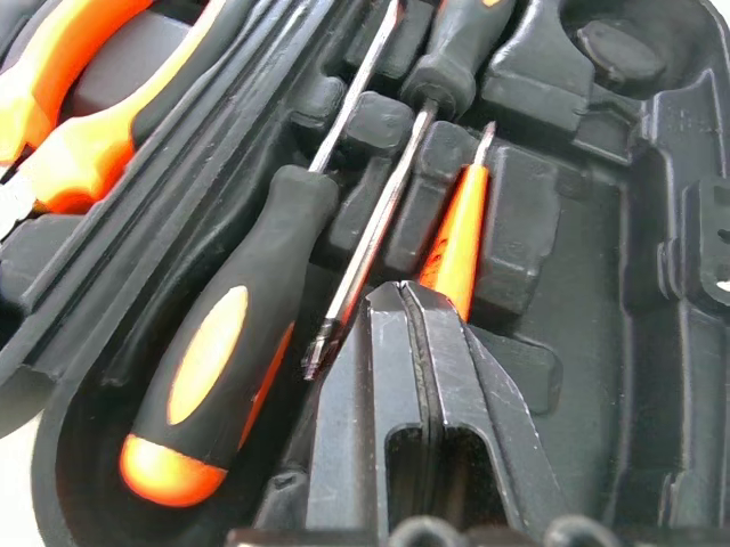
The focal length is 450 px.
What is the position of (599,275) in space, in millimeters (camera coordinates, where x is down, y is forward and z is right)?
(0, 138, 72)

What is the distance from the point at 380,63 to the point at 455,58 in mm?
25

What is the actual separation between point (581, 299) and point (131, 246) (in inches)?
4.80

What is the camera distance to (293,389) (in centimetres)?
10.7

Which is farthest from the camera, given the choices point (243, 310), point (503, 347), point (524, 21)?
point (524, 21)

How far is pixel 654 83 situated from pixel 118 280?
0.189m

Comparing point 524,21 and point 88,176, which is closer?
point 88,176

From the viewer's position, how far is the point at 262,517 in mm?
86

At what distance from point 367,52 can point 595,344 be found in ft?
0.385

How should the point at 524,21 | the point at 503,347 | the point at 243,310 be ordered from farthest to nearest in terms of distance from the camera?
the point at 524,21 → the point at 503,347 → the point at 243,310

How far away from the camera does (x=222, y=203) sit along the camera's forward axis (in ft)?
0.370

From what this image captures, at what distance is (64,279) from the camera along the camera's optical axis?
96 millimetres

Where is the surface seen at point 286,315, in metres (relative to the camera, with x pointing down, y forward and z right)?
(0.009, 0.104, -0.018)

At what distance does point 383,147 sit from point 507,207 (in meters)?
0.038

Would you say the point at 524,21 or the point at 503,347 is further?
the point at 524,21

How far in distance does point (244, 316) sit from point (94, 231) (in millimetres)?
40

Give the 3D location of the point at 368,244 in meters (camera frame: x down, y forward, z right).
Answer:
(-0.008, 0.117, 0.001)

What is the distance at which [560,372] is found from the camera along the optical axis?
0.403ft

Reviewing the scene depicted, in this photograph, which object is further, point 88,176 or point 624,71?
point 624,71

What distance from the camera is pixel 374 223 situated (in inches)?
4.71

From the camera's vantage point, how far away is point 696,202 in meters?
0.126

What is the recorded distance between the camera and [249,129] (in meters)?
0.119

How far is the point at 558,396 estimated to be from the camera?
0.120m
